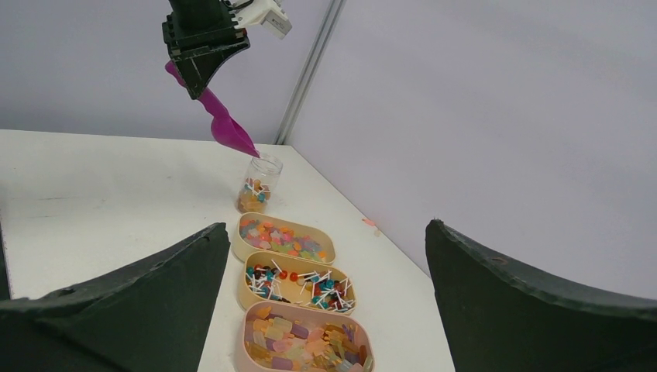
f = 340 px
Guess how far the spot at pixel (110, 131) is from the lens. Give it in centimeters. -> Approximately 75.8 cm.
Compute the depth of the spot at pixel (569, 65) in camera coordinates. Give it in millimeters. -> Approximately 585 mm.
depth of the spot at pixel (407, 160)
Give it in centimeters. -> Approximately 81.4 cm.
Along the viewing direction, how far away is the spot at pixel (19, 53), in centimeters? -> Approximately 59.2 cm.
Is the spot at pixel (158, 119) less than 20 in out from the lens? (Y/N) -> N.
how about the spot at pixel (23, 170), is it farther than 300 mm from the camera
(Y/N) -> Y.
